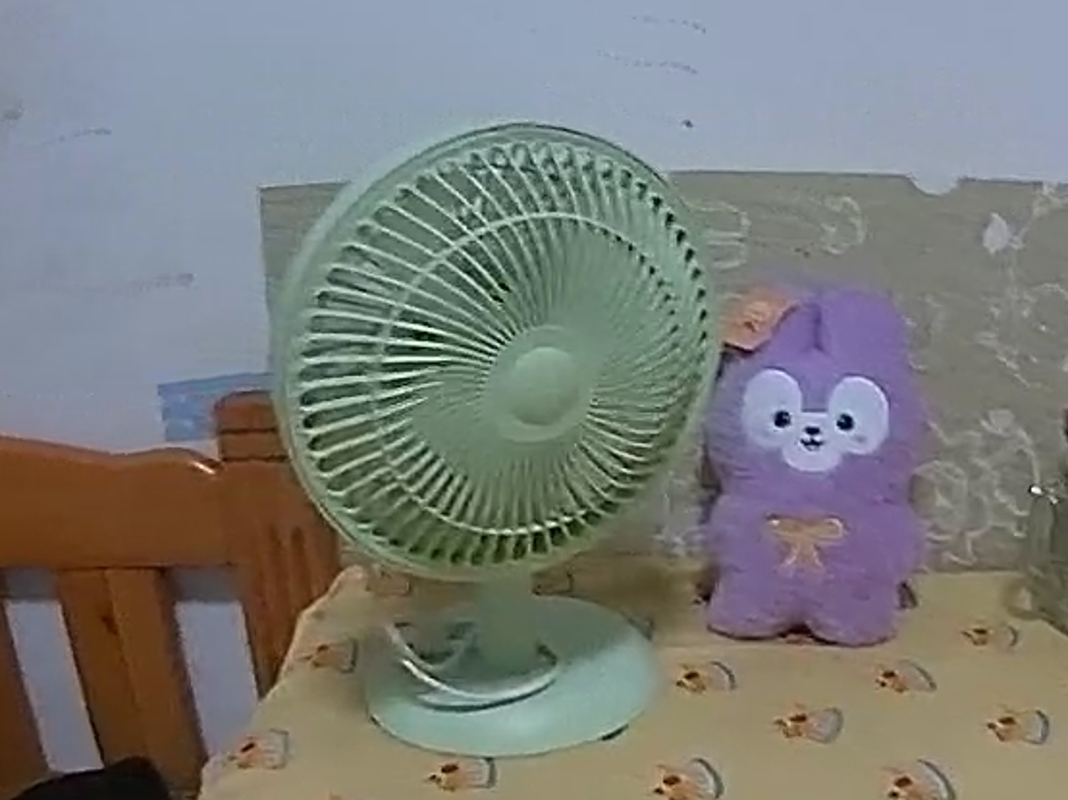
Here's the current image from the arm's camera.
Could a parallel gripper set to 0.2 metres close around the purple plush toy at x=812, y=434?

Yes.

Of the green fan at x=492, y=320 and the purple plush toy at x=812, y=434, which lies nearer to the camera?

The green fan.

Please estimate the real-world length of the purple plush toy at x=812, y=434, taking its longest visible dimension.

0.221 metres.

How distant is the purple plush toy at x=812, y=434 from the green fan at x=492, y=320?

0.277 metres.

